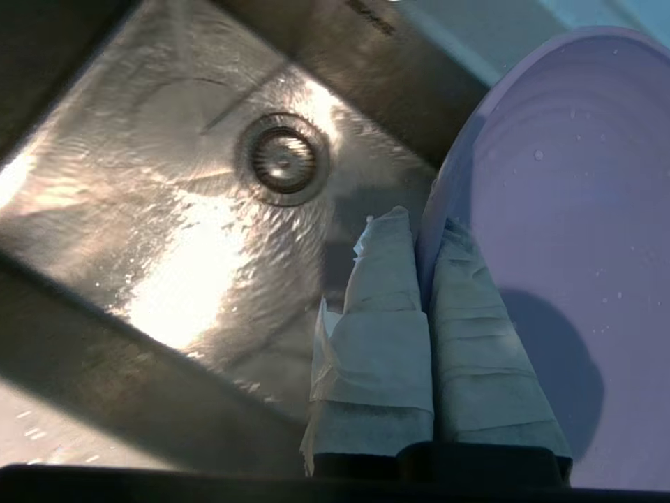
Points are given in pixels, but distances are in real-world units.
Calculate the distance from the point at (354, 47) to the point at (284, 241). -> Around 24.5 centimetres.
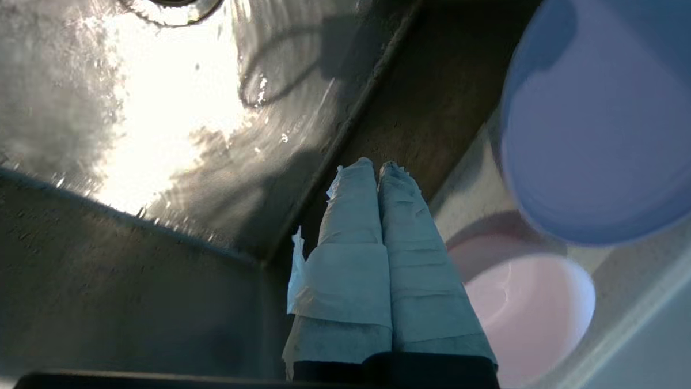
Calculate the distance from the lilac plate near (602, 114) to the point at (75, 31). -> Around 45.2 centimetres.
